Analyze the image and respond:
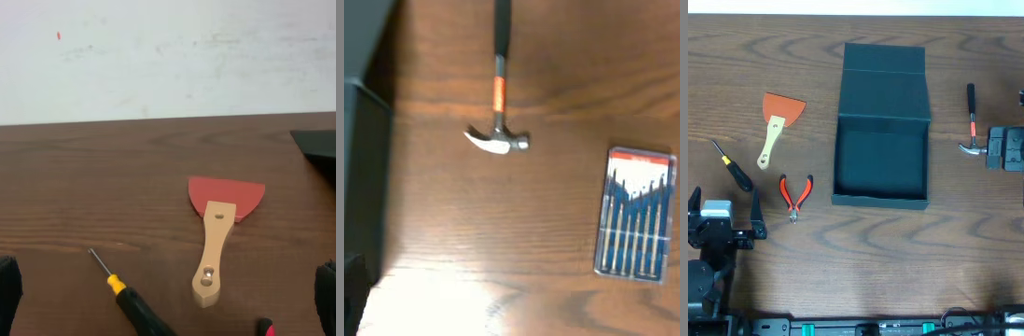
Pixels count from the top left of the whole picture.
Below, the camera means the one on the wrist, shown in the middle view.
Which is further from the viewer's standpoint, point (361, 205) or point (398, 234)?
point (398, 234)

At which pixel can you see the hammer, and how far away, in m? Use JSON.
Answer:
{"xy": [499, 93], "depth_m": 0.322}

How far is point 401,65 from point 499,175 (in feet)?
0.528

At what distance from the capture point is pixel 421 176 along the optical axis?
1.047 feet

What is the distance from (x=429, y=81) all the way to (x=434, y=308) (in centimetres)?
23.8

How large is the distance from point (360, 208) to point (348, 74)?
0.114m

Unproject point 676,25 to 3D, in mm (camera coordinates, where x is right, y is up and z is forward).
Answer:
(188, 162, 342)

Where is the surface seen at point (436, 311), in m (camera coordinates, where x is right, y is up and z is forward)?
(-0.076, -0.146, 0.308)

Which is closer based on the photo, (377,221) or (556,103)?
(377,221)

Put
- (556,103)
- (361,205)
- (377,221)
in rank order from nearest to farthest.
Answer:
1. (361,205)
2. (377,221)
3. (556,103)

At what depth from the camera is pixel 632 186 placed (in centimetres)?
32.1

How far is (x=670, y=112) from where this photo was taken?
333 mm

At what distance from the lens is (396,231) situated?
1.028 feet

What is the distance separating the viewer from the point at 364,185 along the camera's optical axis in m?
0.267

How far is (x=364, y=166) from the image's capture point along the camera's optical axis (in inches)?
10.45

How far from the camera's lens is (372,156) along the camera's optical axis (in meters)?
0.281

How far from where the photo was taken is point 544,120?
1.075 ft

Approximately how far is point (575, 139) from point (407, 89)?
0.189 metres
